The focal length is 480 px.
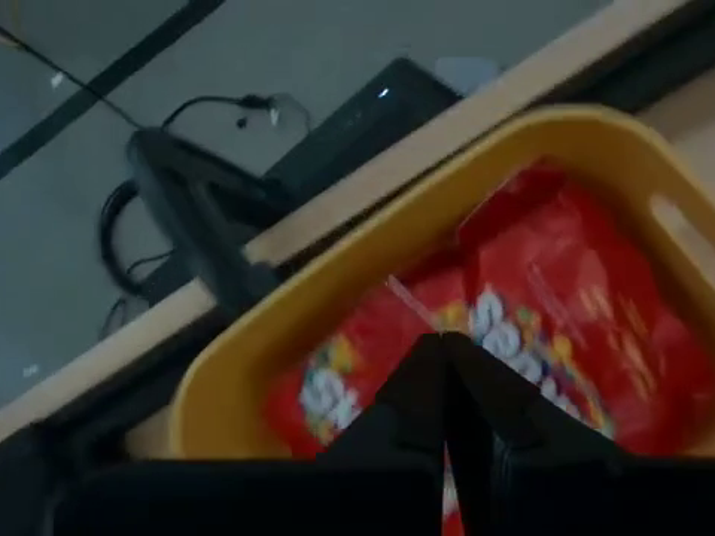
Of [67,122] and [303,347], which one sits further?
[67,122]

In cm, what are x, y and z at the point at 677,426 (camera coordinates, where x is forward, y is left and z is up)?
(11.5, -8.1, -4.0)

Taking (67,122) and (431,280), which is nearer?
(431,280)

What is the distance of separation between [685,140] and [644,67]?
1.18 inches

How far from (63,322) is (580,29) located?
1433 mm

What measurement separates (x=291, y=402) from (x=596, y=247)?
3.81 inches

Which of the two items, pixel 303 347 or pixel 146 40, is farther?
pixel 146 40

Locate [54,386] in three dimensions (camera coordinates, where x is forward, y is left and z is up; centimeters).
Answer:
(22.9, 13.9, -5.4)

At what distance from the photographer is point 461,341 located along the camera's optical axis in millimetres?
99

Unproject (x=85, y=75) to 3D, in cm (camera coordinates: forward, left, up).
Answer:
(137.9, 74.6, 53.1)

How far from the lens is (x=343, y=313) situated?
0.486ft

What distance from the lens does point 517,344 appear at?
0.13m

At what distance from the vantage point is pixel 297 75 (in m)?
1.17

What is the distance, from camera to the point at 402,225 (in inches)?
5.22

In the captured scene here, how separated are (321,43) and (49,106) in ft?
2.67

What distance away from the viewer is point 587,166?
0.413ft

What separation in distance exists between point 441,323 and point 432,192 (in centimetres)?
3.6

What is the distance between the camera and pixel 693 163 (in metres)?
0.16

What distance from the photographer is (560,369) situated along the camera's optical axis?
123 millimetres

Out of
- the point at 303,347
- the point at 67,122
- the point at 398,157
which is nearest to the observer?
the point at 303,347

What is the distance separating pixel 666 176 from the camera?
11.1 cm

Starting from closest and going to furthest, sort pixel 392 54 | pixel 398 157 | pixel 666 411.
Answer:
1. pixel 666 411
2. pixel 398 157
3. pixel 392 54
